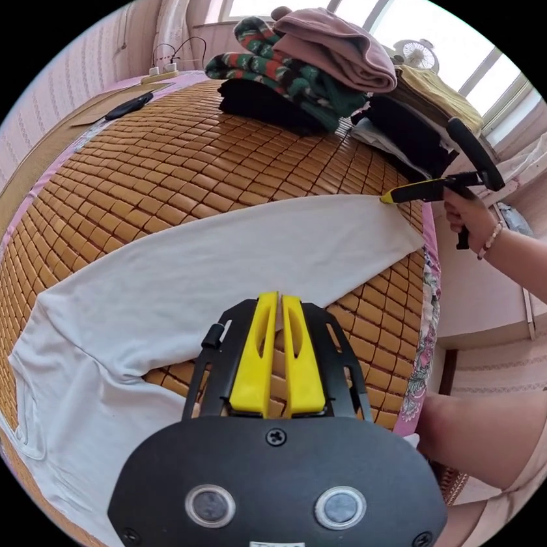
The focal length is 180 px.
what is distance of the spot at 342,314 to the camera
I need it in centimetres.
approx. 19.8 centimetres
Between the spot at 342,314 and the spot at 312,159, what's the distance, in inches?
approx. 10.5 inches
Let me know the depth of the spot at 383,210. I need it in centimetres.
approx. 26.5 centimetres
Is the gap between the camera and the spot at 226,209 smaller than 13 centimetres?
no
